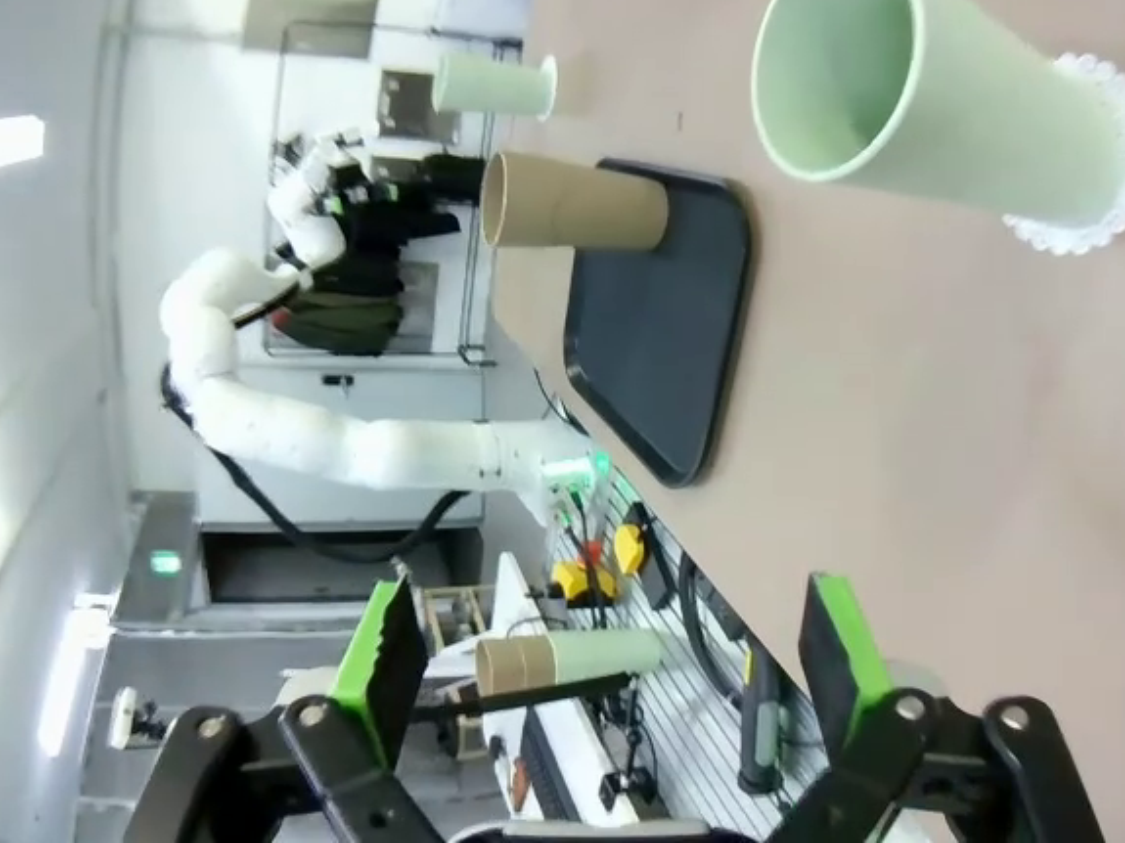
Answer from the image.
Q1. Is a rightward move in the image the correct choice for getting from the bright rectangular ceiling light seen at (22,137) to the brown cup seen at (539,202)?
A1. yes

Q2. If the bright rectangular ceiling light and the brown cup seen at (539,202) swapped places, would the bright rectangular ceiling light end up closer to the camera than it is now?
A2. yes

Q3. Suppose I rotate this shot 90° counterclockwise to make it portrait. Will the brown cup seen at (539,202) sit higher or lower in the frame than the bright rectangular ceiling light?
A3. higher

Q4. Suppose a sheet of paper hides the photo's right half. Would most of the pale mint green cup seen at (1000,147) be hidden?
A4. yes

